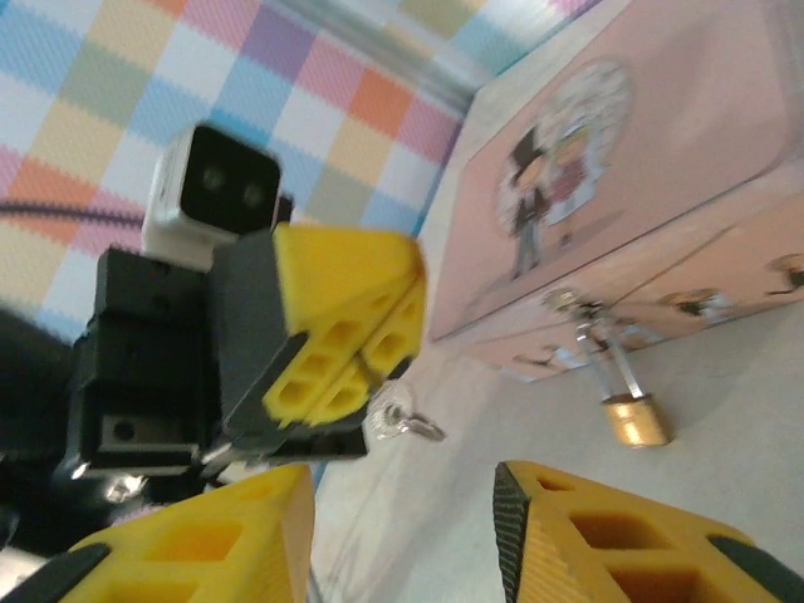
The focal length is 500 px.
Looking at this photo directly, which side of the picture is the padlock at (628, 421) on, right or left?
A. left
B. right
B
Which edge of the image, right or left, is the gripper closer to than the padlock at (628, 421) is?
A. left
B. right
A
